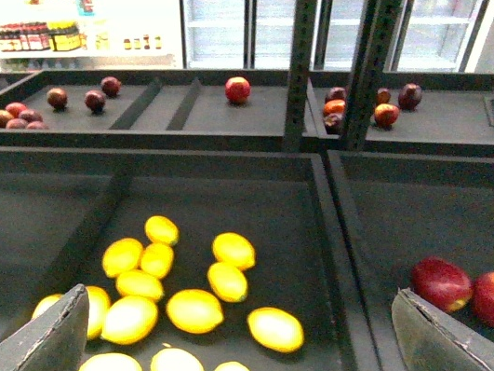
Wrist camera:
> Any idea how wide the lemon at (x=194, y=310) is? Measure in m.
About 0.086 metres.
